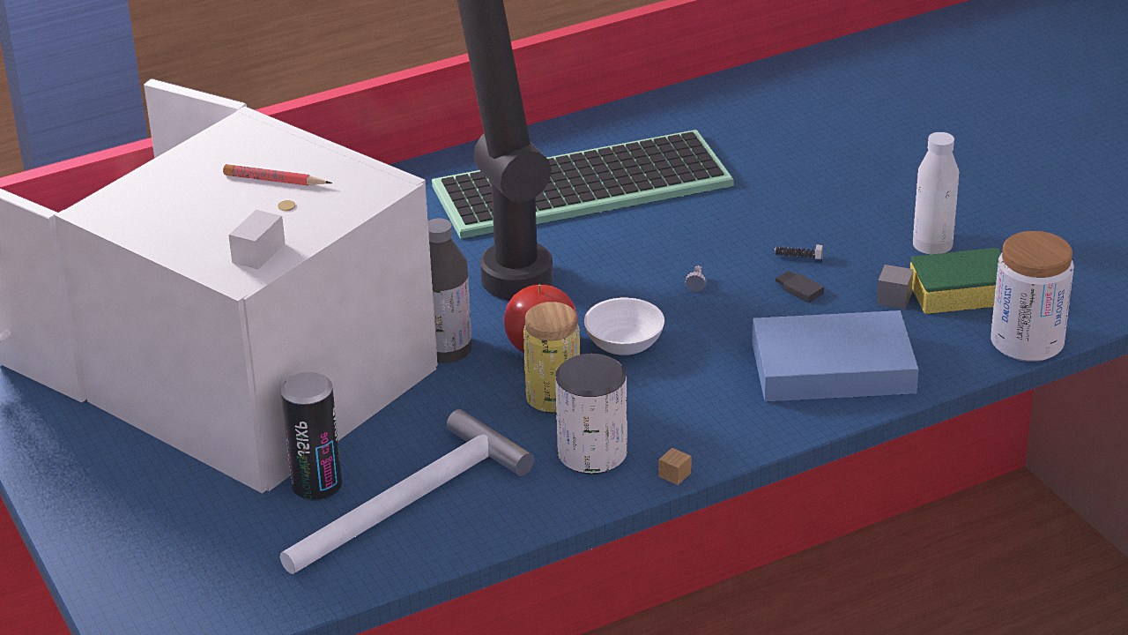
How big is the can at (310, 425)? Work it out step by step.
Physical span ≈ 14.1 cm
Endpoints: (305, 372), (318, 500)
Apparent span = √((318 - 305)² + (500 - 372)²) = 129 px
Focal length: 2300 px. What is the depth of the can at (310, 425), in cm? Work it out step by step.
Distance = focal length · physical span / apparent span = 2300 · 14.1 / 129 = 251.4 cm
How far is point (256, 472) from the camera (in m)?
2.41
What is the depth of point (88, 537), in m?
2.37
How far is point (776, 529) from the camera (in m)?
3.69
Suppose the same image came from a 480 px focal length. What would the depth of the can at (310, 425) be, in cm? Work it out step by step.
Distance = focal length · physical span / apparent span = 480 · 14.1 / 129 = 52.5 cm
